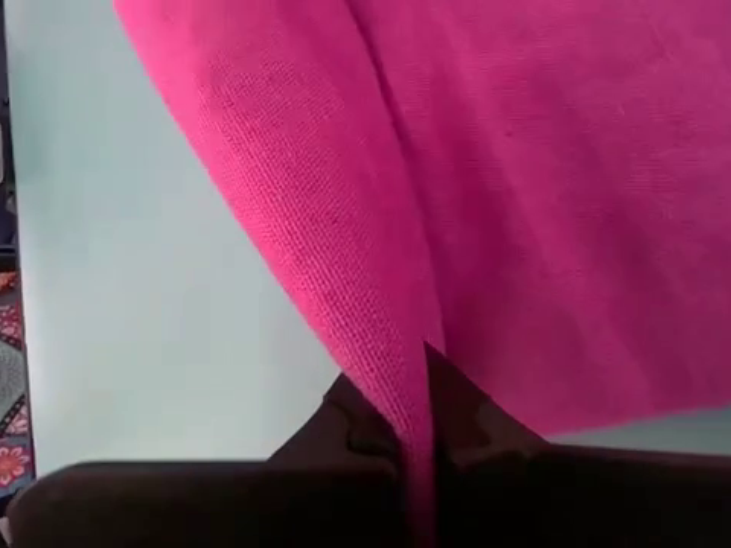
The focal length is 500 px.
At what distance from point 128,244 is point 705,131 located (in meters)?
0.250

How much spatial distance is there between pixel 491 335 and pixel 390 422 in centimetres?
7.4

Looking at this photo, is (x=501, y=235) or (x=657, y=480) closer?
(x=657, y=480)

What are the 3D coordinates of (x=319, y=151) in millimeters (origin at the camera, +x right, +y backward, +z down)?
(-10, -110, -27)

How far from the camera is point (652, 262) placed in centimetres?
11.8

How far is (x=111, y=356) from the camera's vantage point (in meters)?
0.276

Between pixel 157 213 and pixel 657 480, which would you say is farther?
pixel 157 213

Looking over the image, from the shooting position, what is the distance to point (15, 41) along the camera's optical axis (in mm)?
284

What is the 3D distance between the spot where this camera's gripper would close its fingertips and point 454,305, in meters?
0.039

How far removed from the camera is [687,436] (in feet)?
0.380

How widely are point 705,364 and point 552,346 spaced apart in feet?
0.107

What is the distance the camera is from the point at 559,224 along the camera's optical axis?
0.130m

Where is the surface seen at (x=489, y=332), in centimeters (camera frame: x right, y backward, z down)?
(3.4, -13.9, 1.6)

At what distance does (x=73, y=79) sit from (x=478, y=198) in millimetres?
238

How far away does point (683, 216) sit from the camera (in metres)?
0.115

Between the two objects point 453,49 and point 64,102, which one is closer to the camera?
point 453,49

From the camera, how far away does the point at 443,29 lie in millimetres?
139

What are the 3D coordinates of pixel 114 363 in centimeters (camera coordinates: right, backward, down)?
(-14.4, -27.4, 5.1)

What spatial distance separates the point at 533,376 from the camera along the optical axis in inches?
5.27

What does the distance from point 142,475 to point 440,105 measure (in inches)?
5.04

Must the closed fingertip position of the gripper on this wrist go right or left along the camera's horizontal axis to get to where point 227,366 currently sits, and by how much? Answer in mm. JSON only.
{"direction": "left", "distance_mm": 65}

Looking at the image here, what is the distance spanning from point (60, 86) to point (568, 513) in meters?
0.318

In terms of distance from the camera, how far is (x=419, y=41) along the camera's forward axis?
141 mm

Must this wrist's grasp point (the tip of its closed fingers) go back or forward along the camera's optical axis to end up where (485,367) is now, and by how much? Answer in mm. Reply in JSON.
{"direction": "forward", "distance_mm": 30}

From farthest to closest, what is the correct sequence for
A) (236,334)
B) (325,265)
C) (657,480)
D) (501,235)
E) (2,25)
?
(2,25), (236,334), (501,235), (325,265), (657,480)

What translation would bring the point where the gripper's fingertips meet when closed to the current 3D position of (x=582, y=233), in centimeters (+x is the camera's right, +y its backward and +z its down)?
(5.0, -1.7, -2.9)

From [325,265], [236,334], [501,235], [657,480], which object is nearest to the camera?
[657,480]
